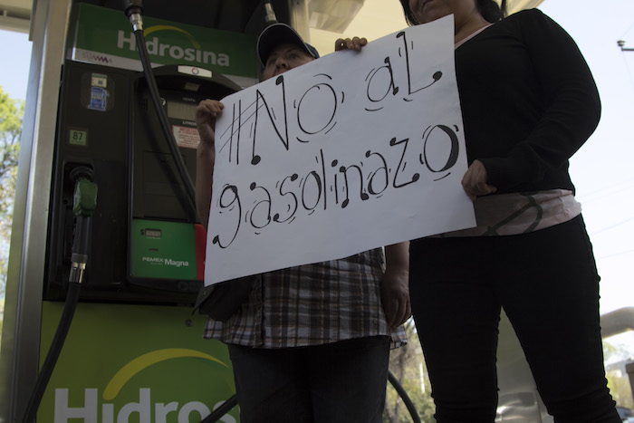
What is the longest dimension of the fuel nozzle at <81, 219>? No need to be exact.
0.4 m

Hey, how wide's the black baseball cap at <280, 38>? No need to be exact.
0.2 m

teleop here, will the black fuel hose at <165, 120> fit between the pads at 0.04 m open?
yes

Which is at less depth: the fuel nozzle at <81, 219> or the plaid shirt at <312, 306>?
the plaid shirt

